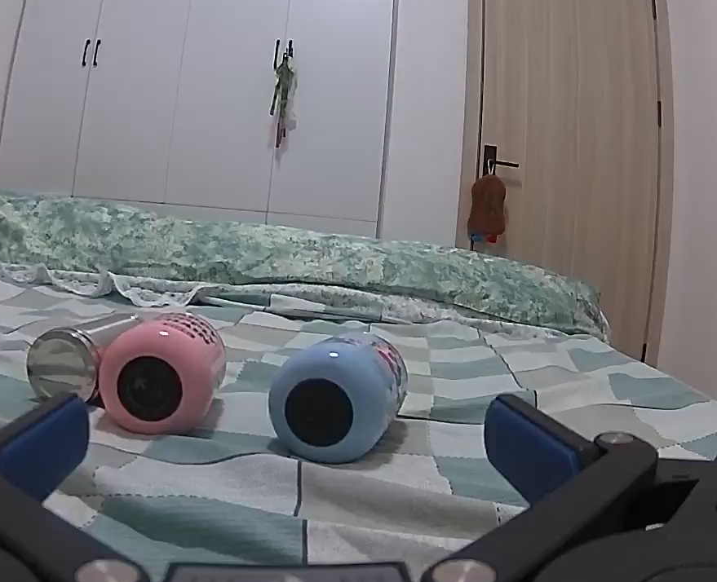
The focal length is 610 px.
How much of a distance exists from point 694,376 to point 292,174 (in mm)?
1725

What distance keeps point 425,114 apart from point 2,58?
1.875 metres

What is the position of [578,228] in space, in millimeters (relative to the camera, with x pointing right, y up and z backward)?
(872, 235, -2280)

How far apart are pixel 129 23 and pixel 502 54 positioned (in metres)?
1.569

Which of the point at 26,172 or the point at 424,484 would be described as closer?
the point at 424,484

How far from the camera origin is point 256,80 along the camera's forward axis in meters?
2.276

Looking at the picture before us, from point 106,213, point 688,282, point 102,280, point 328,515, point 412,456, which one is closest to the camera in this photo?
point 328,515

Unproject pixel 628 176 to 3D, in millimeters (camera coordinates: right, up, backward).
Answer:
(1105, 445, -2266)

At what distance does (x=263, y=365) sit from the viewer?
0.615m

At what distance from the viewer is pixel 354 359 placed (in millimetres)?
393

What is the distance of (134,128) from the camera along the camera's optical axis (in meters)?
2.296

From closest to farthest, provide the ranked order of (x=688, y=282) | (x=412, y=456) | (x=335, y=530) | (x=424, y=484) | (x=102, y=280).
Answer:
(x=335, y=530) → (x=424, y=484) → (x=412, y=456) → (x=102, y=280) → (x=688, y=282)

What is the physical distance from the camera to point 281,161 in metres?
2.290

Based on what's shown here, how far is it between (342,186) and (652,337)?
1.410 metres

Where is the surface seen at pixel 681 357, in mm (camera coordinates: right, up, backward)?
(1274, -273, -2141)

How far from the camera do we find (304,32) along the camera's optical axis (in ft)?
7.430

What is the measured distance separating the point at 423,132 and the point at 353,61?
39.4 cm

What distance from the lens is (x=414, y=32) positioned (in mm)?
2261

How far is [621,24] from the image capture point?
2.237 metres

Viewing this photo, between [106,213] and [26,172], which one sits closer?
[106,213]

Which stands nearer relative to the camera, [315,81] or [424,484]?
[424,484]

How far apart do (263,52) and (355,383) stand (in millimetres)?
2175

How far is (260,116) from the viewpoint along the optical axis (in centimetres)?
228.3
